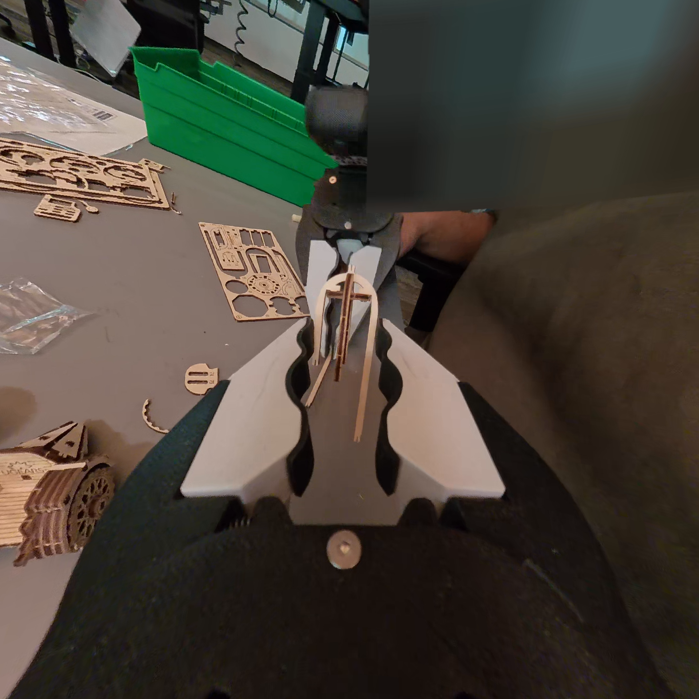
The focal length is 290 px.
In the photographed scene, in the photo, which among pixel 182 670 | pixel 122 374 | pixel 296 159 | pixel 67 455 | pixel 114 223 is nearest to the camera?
pixel 182 670

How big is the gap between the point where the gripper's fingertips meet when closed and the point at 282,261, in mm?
243

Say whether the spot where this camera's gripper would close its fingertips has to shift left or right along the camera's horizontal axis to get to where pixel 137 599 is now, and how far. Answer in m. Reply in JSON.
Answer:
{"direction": "left", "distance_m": 0.032}

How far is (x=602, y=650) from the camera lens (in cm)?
4.1

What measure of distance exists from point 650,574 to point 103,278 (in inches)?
15.63

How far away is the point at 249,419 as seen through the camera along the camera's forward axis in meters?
0.08

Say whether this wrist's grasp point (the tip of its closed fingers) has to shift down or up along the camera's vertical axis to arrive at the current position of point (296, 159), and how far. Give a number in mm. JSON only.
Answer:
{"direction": "up", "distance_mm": 268}

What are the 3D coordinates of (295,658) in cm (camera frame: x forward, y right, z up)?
(3.9, -0.7, -4.1)

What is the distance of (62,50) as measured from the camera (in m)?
2.12

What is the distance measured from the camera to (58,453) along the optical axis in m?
0.14

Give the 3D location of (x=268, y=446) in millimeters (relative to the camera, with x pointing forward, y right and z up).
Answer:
(72, -20, -24)

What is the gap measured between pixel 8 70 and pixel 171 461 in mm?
696

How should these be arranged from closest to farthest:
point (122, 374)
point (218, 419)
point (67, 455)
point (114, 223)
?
point (218, 419), point (67, 455), point (122, 374), point (114, 223)

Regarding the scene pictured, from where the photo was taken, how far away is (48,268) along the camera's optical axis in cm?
23.2

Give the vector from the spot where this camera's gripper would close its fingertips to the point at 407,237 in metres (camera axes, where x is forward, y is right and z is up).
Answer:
(0.173, 0.065, 0.110)

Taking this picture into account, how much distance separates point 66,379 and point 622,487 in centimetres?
32.4

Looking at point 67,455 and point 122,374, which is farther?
point 122,374

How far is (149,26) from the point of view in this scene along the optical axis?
2.26 meters

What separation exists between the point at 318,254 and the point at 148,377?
0.528 feet

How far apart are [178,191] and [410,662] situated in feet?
1.57

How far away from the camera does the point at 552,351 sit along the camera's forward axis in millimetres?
204

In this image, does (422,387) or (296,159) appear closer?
(422,387)

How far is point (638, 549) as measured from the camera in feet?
0.46

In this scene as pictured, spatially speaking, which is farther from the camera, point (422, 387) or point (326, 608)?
point (422, 387)

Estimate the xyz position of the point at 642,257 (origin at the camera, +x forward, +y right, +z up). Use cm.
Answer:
(17.3, 17.3, 5.4)

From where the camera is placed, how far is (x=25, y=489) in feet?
0.42

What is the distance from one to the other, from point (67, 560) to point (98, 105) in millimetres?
620
